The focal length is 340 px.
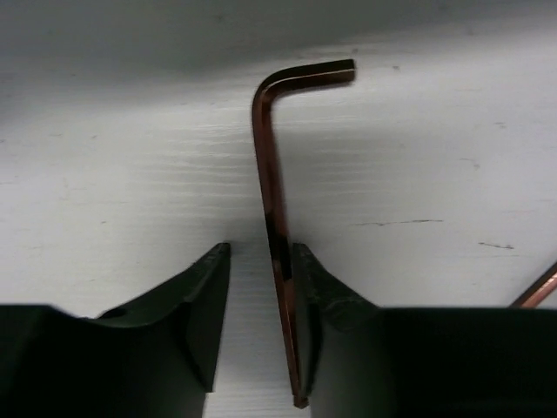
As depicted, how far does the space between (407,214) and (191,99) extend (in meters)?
0.10

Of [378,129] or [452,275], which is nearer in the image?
[378,129]

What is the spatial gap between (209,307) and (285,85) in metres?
0.08

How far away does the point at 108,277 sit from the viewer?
0.507 ft

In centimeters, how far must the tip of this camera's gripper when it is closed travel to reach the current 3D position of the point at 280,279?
1.7

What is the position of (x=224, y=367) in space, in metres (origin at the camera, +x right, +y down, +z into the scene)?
(-0.024, 0.078, 0.171)

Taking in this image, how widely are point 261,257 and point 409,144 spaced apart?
7.6cm

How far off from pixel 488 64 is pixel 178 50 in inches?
4.42

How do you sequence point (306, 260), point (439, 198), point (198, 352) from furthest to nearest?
point (439, 198)
point (306, 260)
point (198, 352)

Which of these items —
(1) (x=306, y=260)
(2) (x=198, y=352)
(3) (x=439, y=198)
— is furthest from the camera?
(3) (x=439, y=198)

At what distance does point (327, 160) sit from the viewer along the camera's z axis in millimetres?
135

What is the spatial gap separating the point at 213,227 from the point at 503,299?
135 mm

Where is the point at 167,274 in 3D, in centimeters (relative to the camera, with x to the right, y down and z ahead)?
(-4.7, 2.8, 15.4)

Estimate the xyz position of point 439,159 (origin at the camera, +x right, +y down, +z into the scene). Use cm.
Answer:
(6.6, -2.1, 13.4)

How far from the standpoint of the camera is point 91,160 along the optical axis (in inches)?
5.39

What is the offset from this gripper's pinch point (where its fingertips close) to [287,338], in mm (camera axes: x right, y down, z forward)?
(13, 43, 14)

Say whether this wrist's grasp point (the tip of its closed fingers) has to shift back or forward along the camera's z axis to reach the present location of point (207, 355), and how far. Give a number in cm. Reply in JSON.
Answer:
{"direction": "back", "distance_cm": 5.9}

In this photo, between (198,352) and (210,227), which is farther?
(210,227)

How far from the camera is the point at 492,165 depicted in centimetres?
13.5

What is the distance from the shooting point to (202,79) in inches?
4.96

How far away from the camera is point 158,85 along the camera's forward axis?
127mm

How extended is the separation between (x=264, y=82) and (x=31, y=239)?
121 millimetres

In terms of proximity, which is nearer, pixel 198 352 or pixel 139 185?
pixel 198 352

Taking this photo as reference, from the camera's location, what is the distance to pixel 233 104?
0.13 metres

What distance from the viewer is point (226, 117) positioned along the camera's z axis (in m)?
0.13

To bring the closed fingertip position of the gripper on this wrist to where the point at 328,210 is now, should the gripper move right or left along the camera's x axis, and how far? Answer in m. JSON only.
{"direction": "right", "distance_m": 0.029}

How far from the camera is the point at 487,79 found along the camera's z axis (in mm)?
124
